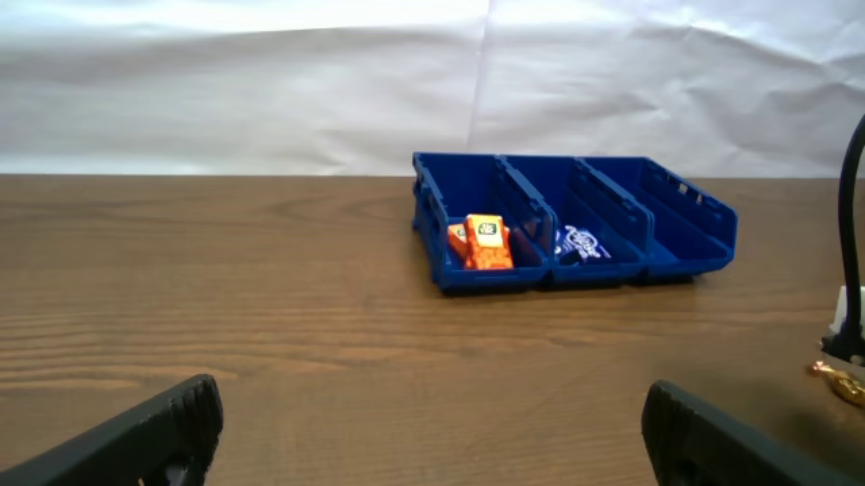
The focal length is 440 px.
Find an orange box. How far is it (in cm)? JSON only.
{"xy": [488, 234], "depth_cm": 41.3}
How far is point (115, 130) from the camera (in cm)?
53.4
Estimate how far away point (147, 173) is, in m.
0.566
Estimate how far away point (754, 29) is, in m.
0.612
